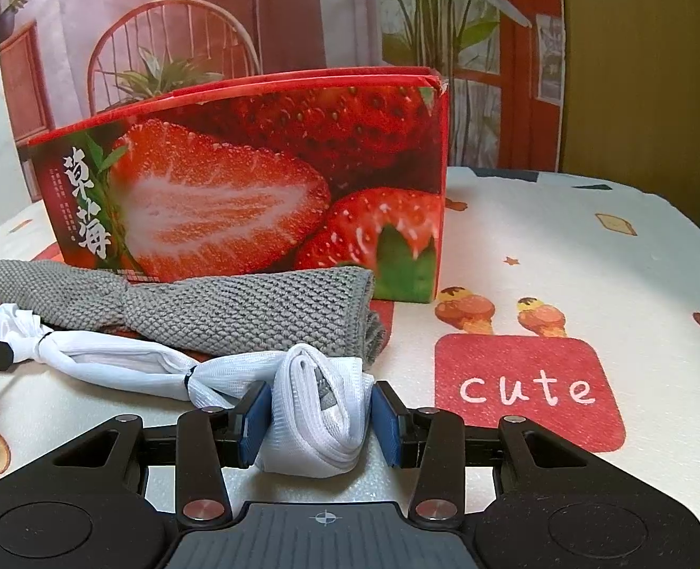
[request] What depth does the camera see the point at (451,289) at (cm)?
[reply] 25.8 centimeters, roughly.
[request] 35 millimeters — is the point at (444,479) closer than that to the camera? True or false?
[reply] False.
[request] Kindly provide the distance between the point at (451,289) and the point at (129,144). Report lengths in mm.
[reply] Straight line: 233 millimeters.
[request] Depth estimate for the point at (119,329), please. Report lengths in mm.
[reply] Estimated at 209 millimeters.
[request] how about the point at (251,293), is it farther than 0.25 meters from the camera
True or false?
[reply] False.
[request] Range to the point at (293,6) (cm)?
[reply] The point at (293,6) sits about 54.5 centimeters away.
